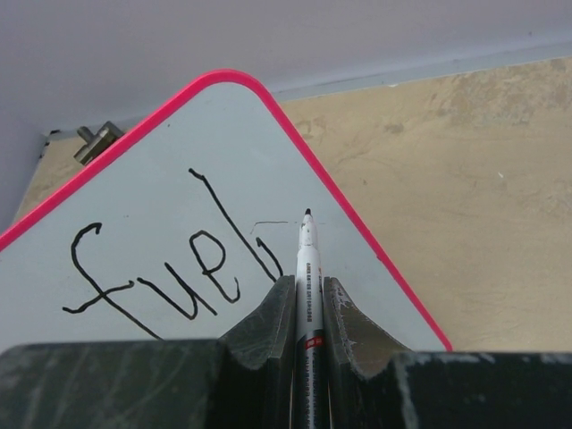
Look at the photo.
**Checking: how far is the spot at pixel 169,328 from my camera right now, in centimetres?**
24.9 cm

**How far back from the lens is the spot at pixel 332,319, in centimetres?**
9.7 cm

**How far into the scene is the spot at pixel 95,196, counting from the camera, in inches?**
8.1 in

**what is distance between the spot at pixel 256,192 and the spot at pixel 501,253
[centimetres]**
26.2 cm

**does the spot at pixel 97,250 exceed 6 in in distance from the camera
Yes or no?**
yes

